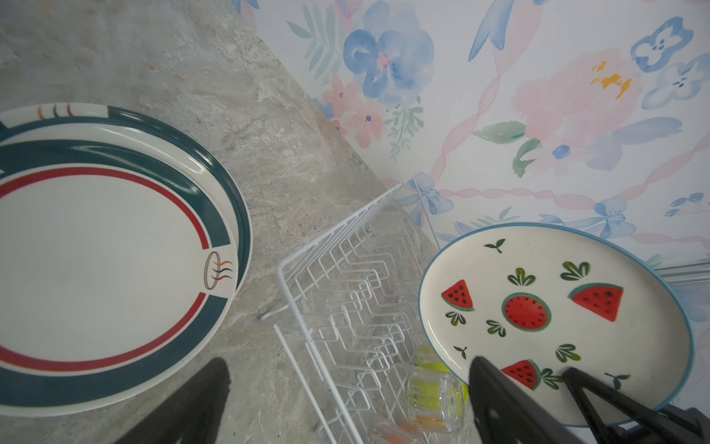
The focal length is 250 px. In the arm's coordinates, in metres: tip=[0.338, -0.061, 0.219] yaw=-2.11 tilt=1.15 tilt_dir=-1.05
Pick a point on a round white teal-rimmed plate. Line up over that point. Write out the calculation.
Round white teal-rimmed plate: pixel (127, 224)
Spot straight below the gripper: (173, 366)
Offset right in the image ~ -0.066 m
Offset up in the image ~ 0.099 m
Image right, in the arm's axes = (cos(yaw), sin(yaw)) = (cos(-2.11), sin(-2.11)) = (-0.513, -0.858)
Image up, in the arm's axes = (-sin(yaw), cos(yaw)) = (0.858, -0.513)
Move = offset right * image right + offset up * image up = -0.066 * (-0.513, -0.858) + 0.099 * (0.858, -0.513) = (0.119, 0.006) m
Target = tip + move = (0.338, -0.061) + (0.119, 0.006) = (0.457, -0.055) m
Distance to move = sqrt(0.119**2 + 0.006**2) = 0.119 m
Lined up before the move (within 0.02 m)? 0.119 >= 0.02, so no
